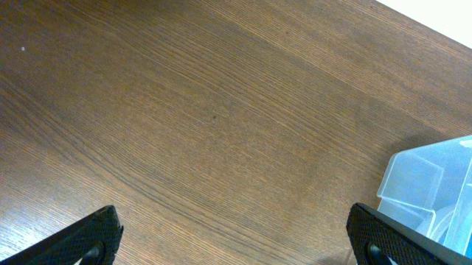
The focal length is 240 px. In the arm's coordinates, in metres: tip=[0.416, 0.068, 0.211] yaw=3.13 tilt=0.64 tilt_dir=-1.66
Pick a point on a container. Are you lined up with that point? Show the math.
Container: at (425, 190)
Where the gripper would land if lowered straight down: (225, 188)
Offset right in the image ≈ 0.270 m
Offset up in the image ≈ -0.001 m
Image right, in the arm's axes = (cos(yaw), sin(yaw)) = (cos(3.13), sin(3.13)) = (-1.000, 0.012)
Image up, in the arm's axes = (-sin(yaw), cos(yaw)) = (-0.012, -1.000)
Move = offset right × image right + offset up × image up = 0.270 × (-1.000, 0.012) + (-0.001) × (-0.012, -1.000) = (-0.270, 0.004) m
Target = tip + move = (0.416, 0.068) + (-0.270, 0.004) = (0.146, 0.072) m
Length of the move = √((-0.270)² + 0.004²) = 0.270 m
Lined up (within 0.02 m)? 0.270 ≥ 0.02, so no
